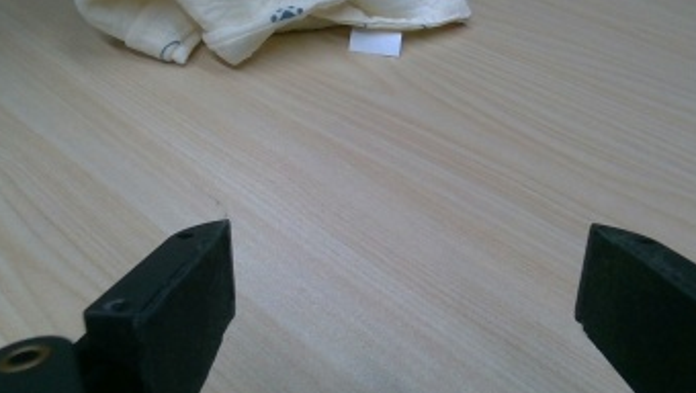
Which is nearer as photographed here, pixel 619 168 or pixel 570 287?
pixel 570 287

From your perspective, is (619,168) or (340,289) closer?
(340,289)

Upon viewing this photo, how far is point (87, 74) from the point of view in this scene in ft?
0.726

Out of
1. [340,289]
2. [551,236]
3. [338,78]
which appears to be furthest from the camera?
[338,78]

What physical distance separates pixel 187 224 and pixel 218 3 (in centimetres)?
12.2

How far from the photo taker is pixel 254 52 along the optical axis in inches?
9.71

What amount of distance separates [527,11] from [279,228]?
0.254 m

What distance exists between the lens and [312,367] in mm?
136

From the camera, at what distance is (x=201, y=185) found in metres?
0.181

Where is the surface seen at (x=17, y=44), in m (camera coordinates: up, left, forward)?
(0.078, 0.168, 0.233)

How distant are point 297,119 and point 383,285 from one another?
95mm

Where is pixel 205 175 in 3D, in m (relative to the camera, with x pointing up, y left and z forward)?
(0.009, 0.058, 0.185)

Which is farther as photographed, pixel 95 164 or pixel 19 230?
pixel 95 164

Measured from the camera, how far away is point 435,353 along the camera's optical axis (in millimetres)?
142

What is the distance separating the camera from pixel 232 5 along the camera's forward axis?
22.9 cm

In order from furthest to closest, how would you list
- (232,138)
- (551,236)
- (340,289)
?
(232,138) > (551,236) > (340,289)

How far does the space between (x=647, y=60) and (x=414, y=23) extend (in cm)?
15.7

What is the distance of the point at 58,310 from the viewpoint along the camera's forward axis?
142 mm

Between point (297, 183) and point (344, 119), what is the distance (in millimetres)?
48

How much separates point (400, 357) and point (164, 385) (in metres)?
0.087

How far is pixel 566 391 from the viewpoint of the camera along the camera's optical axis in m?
0.136

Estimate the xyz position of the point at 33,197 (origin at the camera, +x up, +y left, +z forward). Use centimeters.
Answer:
(0.0, 11.8, 17.0)

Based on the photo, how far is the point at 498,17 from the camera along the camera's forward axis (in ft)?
0.996
